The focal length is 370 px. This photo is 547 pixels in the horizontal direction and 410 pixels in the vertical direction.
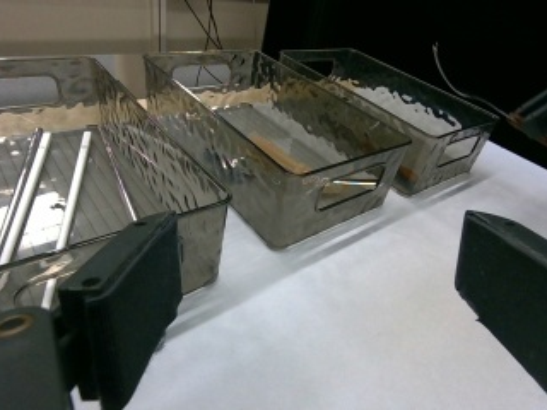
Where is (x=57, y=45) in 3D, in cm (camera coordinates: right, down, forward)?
(-57.4, -42.6, 100.7)

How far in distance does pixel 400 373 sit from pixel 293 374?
0.236 feet

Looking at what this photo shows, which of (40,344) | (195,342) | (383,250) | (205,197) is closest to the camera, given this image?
(40,344)

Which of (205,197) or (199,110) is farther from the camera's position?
(199,110)

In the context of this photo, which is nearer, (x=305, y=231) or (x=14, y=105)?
(x=305, y=231)

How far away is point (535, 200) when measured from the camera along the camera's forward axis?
17.66 inches

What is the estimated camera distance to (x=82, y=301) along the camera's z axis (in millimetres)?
63

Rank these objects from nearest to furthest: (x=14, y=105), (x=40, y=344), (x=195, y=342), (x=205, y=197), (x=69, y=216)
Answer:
(x=40, y=344) → (x=195, y=342) → (x=205, y=197) → (x=69, y=216) → (x=14, y=105)

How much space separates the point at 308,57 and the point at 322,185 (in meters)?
0.326

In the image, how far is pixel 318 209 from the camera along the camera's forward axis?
0.309 m

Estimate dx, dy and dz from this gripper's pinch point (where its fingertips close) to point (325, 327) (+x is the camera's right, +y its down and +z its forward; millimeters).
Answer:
(22, 78, 145)

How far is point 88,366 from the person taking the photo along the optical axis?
0.216 feet

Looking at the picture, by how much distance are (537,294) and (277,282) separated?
221 mm

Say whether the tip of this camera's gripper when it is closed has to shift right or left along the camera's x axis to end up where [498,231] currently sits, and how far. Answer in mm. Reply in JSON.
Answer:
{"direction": "right", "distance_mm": 37}

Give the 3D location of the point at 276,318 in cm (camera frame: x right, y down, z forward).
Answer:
(0.2, 7.9, 25.7)

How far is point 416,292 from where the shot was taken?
295 millimetres

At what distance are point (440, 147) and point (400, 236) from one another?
0.107m

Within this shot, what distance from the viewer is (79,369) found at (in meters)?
0.065

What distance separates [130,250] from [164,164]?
0.232m

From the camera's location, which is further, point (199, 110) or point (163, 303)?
point (199, 110)

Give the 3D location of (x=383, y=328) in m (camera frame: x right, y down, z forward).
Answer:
(0.080, 0.089, 0.263)

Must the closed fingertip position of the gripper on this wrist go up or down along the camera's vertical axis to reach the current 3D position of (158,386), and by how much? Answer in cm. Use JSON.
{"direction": "down", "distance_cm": 9.5}

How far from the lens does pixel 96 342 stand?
6.4 centimetres

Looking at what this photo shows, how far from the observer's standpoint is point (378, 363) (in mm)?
241

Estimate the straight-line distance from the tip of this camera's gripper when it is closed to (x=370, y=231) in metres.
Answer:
0.249

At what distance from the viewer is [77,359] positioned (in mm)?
64

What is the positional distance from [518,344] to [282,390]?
0.169m
